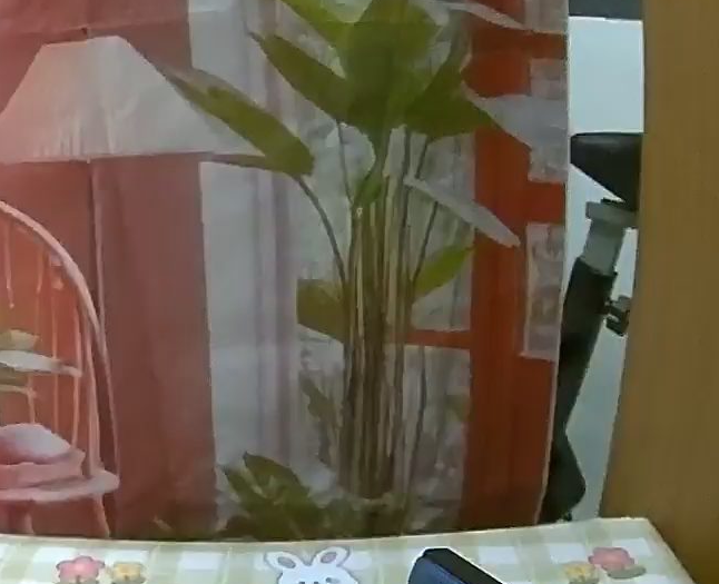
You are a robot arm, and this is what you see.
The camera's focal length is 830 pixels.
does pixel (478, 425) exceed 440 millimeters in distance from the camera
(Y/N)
Y
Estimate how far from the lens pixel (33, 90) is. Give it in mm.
757 millimeters
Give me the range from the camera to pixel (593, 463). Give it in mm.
1249 millimeters
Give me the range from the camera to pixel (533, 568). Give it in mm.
685 millimeters
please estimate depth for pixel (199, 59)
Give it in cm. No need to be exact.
78 centimeters
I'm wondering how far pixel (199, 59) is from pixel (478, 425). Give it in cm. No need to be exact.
49 centimeters
